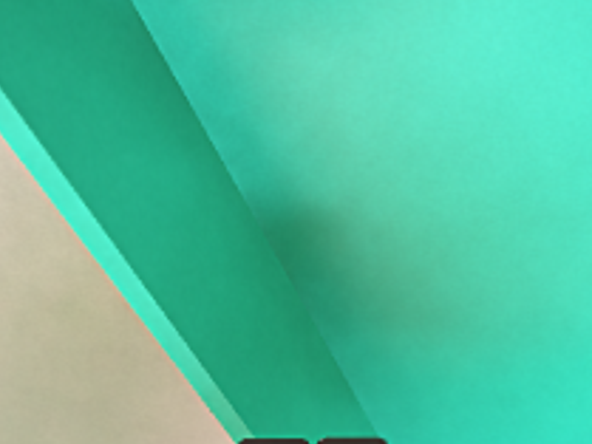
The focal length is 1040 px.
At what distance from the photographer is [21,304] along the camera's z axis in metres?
0.213

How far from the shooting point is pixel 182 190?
160mm

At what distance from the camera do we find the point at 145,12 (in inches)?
6.44

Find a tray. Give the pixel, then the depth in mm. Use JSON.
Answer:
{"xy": [553, 171], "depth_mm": 184}

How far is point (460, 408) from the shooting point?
23.1cm

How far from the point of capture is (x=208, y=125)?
178 mm

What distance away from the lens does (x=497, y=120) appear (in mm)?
176

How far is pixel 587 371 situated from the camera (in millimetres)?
222
